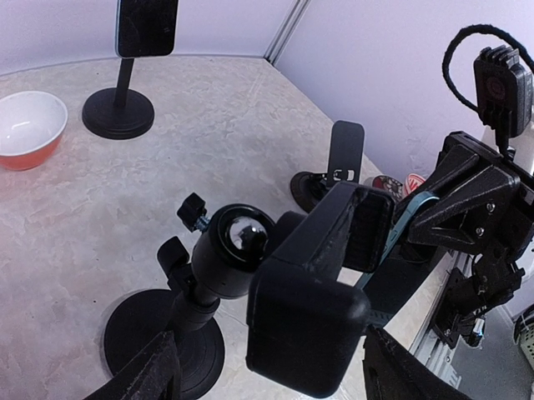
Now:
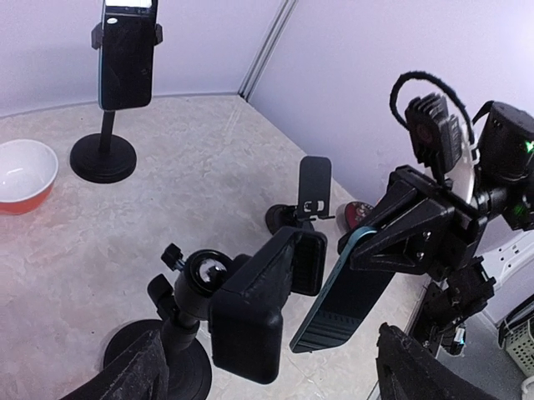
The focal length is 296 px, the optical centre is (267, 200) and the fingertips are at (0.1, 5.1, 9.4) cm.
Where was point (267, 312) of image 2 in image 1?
[350, 298]
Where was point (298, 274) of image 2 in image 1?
[354, 244]
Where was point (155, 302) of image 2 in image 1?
[166, 272]
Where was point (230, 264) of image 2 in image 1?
[273, 225]
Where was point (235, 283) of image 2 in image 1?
[291, 250]
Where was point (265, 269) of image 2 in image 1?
[331, 232]
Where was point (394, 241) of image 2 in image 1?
[458, 210]
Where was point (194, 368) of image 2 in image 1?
[206, 346]
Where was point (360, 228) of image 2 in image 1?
[421, 193]
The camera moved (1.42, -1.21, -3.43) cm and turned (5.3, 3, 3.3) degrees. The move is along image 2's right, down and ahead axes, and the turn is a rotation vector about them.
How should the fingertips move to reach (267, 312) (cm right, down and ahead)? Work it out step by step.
Same point in image 1: (350, 298)
Lens distortion: small
Corrected for the turn = (350, 298) rotated by (-5.3, -3, -3.3) degrees = (342, 323)
Parallax in x = 342 − 267 = 75 px
Pixels from centre = 342 − 267 = 75 px
Depth = (focal length × move right − pixels from centre × move ahead) / parallax = (296 × 1.42 − 75 × (-3.43)) / 75 = (420.32 − (-257.25)) / 75 = 677.57 / 75 = 9.0 cm
Right of the camera ≈ 0.0 cm
Down from the camera ≈ 3.6 cm
Offset = (right, down, depth) − fingertips = (0.0, 3.6, 9.0) − (0.1, 5.1, 9.4) = (-0.1, -1.5, -0.4) cm
Between the fingers? maybe
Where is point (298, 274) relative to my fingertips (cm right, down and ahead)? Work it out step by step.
Same point in image 1: (354, 244)
Lens distortion: small
Corrected for the turn = (354, 244) rotated by (-5.3, -3, -3.3) degrees = (342, 267)
Parallax in x = 342 − 298 = 44 px
Pixels from centre = 342 − 267 = 75 px
Depth = (focal length × move right − pixels from centre × move ahead) / parallax = (296 × 1.42 − 75 × (-3.43)) / 44 = (420.32 − (-257.25)) / 44 = 677.57 / 44 = 15.4 cm
Right of the camera ≈ 1.6 cm
Down from the camera ≈ 4.0 cm
Offset = (right, down, depth) − fingertips = (1.6, 4.0, 15.4) − (0.1, 5.1, 9.4) = (1.5, -1.1, 6.0) cm
Between the fingers? no
